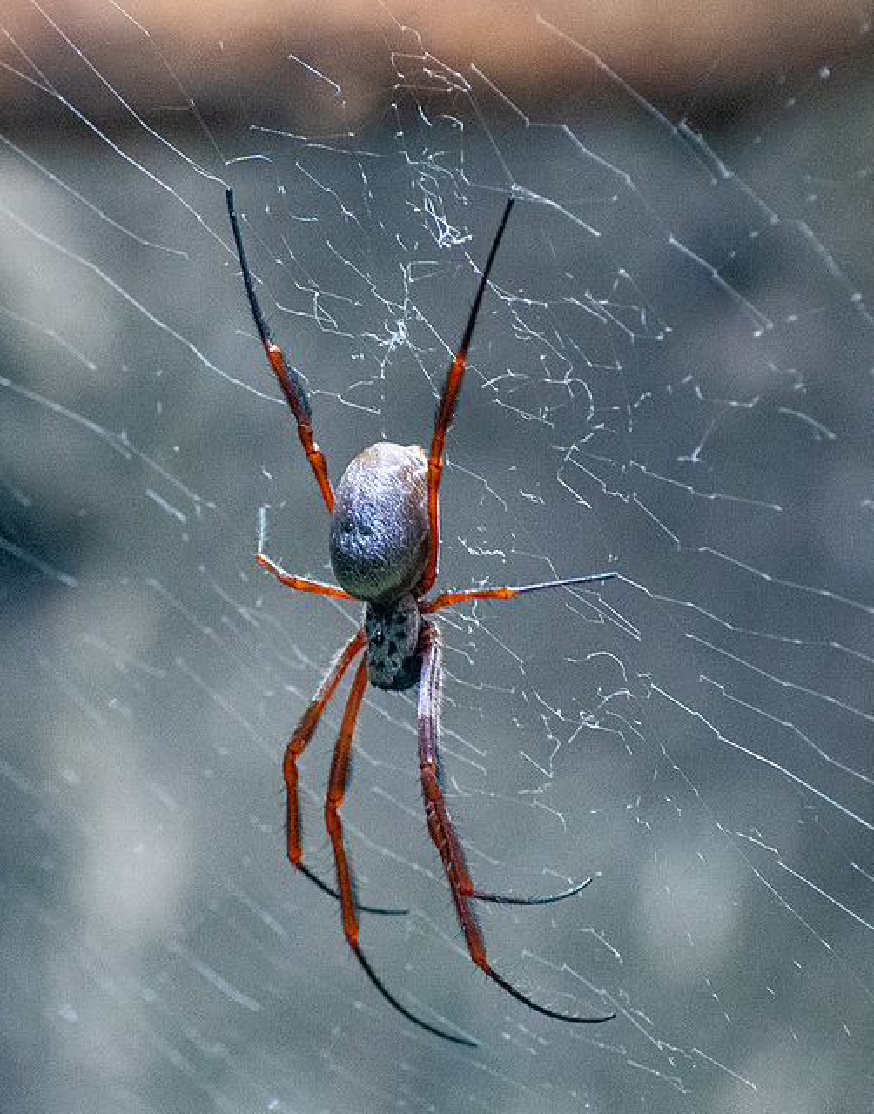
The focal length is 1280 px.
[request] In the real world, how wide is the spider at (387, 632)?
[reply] 3.3 centimeters
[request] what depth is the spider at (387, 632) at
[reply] 13.5 centimeters
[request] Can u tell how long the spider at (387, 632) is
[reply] 8.6 centimeters
